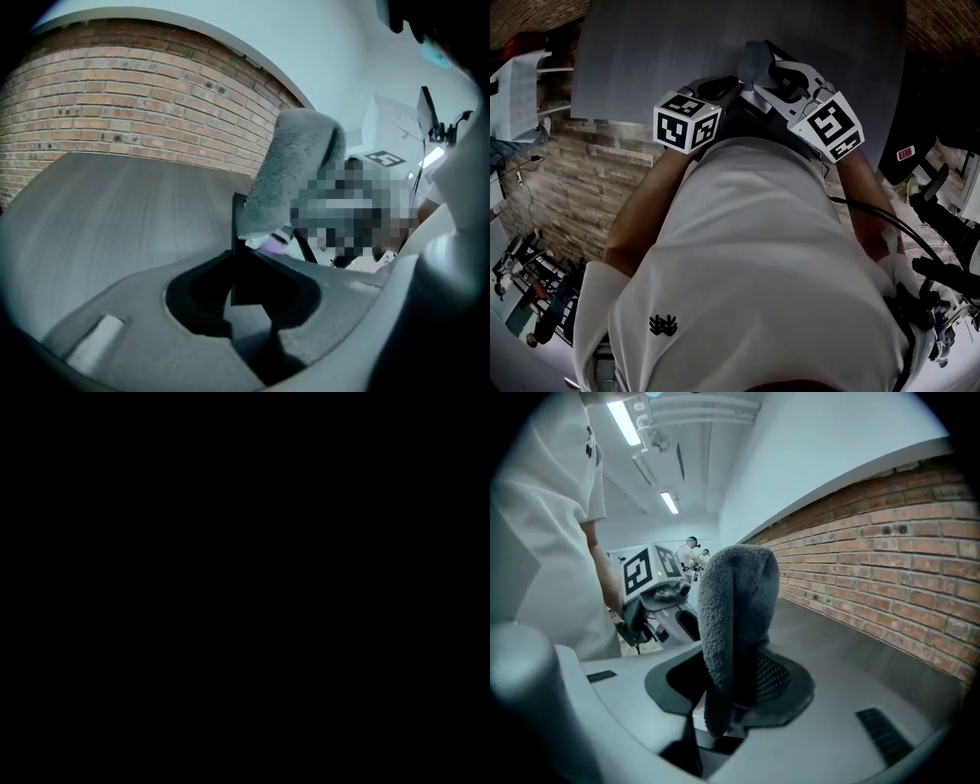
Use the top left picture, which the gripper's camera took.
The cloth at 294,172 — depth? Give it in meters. I'd estimate 0.092 m.
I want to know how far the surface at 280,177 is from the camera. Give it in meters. It's roughly 0.094 m from the lens.
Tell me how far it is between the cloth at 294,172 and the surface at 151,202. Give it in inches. I get 15.8 in.
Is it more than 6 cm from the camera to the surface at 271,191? Yes.
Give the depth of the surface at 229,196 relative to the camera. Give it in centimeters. Estimated at 53.6 cm.
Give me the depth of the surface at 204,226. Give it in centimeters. About 32.8 cm.
